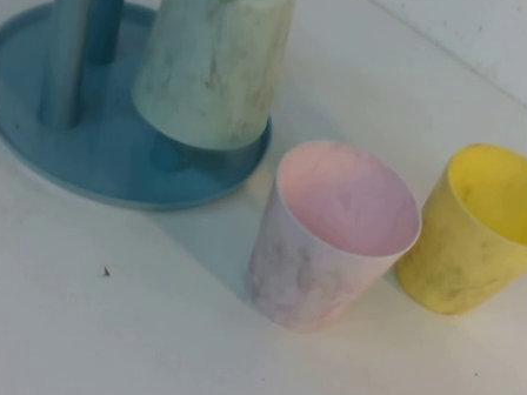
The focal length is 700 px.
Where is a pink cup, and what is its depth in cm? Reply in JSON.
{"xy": [320, 256], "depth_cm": 33.8}
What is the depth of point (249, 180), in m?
0.464
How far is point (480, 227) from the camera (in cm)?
37.5
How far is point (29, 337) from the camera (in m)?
0.348
